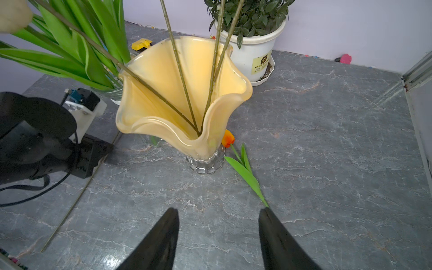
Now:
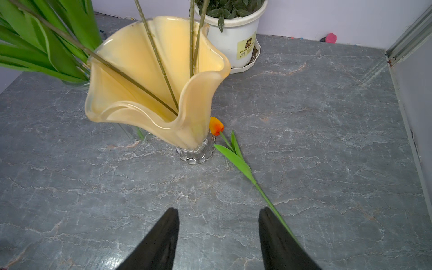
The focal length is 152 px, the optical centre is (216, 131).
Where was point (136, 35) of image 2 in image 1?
[164, 51]
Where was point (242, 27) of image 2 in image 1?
[260, 45]
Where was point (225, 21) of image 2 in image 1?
[243, 38]
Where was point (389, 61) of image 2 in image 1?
[405, 86]
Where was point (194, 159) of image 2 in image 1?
[203, 169]
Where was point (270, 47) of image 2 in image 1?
[284, 63]
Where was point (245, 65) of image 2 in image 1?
[259, 79]
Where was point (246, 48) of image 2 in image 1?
[261, 64]
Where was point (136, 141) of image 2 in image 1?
[148, 145]
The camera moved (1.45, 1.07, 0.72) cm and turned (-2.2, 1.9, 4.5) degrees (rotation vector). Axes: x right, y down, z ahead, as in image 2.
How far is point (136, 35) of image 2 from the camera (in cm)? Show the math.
In image 1: (164, 51)
Lens distortion: small, but non-square pixels can throw off triangulation
Depth ≈ 18.2 cm
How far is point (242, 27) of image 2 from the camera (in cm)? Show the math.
In image 1: (260, 45)
Lens distortion: small, but non-square pixels can throw off triangulation
Depth ≈ 32.9 cm
